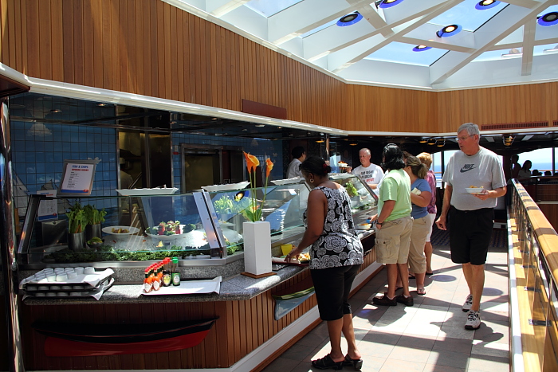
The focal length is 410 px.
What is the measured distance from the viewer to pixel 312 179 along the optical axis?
3.15 meters

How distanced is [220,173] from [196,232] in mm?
4464

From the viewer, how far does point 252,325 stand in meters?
3.14

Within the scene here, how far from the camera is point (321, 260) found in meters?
3.00

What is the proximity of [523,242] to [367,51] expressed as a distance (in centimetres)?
486

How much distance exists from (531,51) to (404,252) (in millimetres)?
6288

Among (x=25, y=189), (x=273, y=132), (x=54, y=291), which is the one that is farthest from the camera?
(x=273, y=132)

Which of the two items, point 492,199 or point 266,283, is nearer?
point 266,283

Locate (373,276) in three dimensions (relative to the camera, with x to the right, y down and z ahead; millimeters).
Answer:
(1344, 1282, 5844)

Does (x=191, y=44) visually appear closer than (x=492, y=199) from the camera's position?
No

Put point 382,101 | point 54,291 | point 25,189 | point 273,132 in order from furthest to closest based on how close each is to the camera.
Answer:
point 382,101 → point 273,132 → point 25,189 → point 54,291

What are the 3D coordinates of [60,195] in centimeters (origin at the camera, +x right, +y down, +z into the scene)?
(-173, 8, 324)

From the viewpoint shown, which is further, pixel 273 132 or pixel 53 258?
pixel 273 132

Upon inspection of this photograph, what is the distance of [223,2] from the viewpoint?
5332 mm

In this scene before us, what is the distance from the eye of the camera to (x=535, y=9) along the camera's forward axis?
256 inches

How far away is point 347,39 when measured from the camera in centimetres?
721

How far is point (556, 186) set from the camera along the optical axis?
1013cm

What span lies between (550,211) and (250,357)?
10030 millimetres

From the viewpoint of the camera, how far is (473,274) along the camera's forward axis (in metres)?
3.84

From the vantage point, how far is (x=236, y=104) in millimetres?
5707

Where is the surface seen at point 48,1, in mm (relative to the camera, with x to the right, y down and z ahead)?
(-1940, -1554, 3451)

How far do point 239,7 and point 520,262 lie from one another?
16.2 feet

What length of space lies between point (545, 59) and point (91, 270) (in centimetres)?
1032
